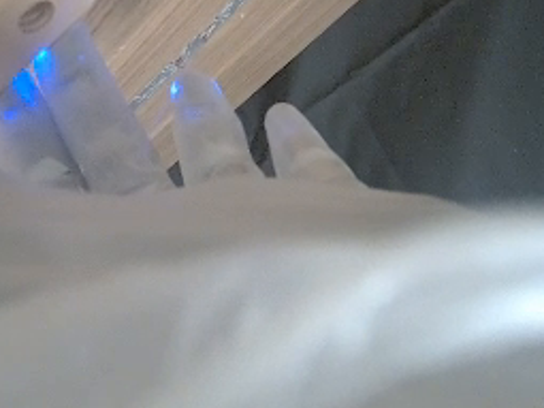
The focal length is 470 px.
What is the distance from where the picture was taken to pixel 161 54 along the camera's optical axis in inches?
10.98

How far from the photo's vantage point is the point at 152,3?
22.0 centimetres

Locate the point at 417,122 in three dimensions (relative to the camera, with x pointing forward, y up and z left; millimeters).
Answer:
(549, 80, -139)

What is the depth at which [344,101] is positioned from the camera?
0.56m

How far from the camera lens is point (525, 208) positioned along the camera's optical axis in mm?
541

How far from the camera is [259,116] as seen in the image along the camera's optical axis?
1.866 feet

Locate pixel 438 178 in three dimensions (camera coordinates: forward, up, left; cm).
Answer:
(55.1, 2.7, -15.8)

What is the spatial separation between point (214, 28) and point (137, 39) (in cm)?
7.7

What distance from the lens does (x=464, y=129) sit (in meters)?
0.54

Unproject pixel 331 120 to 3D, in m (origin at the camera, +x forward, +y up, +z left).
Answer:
(0.564, 0.087, -0.058)

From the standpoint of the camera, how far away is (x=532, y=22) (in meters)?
0.52

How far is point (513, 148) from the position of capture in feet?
1.76

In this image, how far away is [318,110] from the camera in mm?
563
